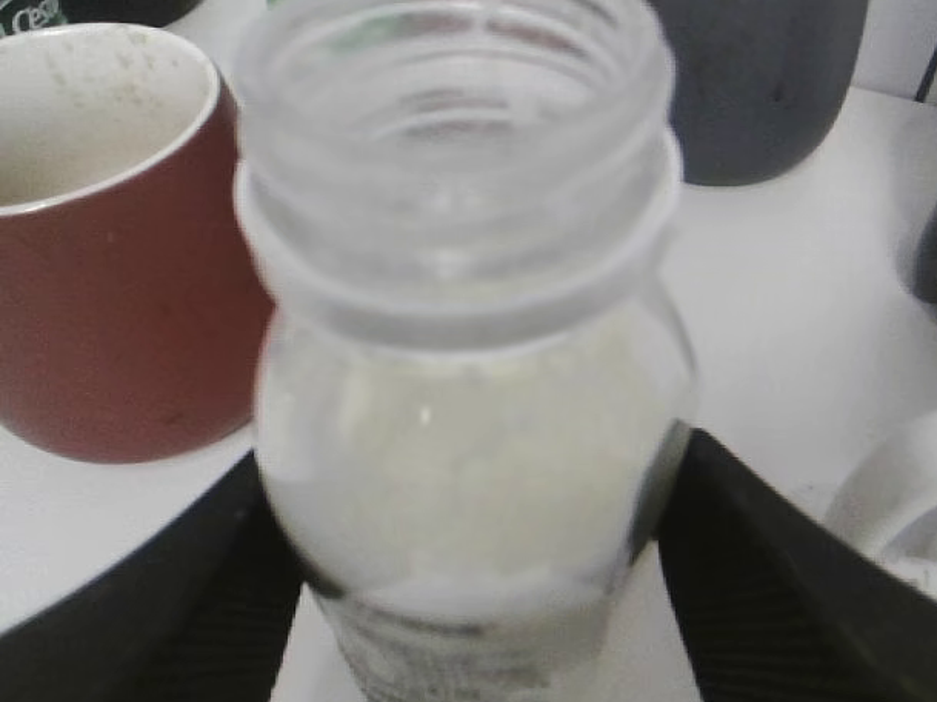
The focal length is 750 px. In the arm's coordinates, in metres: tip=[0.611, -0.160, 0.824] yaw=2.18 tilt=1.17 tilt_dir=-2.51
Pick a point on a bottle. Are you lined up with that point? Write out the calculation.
Bottle: pixel (16, 20)
Spot straight below the gripper: (495, 644)
Gap right in the image: about -0.153 m
Gap up in the image: about 0.187 m
Image right, in the arm's axes = (cos(yaw), sin(yaw)) = (cos(2.18), sin(2.18)) = (-0.572, 0.820)
Image up, in the arm's axes = (-sin(yaw), cos(yaw)) = (-0.820, -0.572)
Move = gap right * image right + gap up * image up = -0.153 * (-0.572, 0.820) + 0.187 * (-0.820, -0.572) = (-0.066, -0.232) m
Goal = tip + move = (0.611, -0.160) + (-0.066, -0.232) = (0.545, -0.392) m
Length of the move = sqrt((-0.066)^2 + (-0.232)^2) = 0.241 m
Lined up (within 0.02 m)? 0.241 >= 0.02, so no
